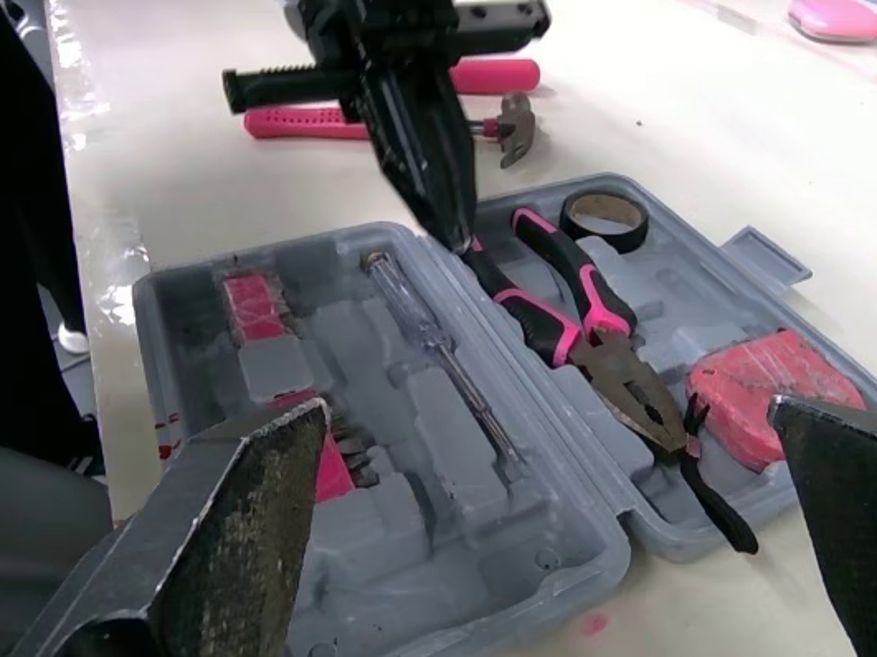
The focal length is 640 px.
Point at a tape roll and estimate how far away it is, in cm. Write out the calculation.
Pixel: (592, 213)
Opposite edges: (564, 206), (646, 231)
Apparent span = √((646 - 564)² + (231 - 206)²) = 86 px
Physical span ≈ 4.2 cm
Distance = focal length · physical span / apparent span = 640 · 4.2 / 86 = 31.3 cm
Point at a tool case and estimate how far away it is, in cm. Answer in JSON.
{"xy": [445, 565], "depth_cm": 19.6}
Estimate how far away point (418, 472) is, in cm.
21.6
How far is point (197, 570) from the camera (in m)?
0.06
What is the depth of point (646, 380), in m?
0.24
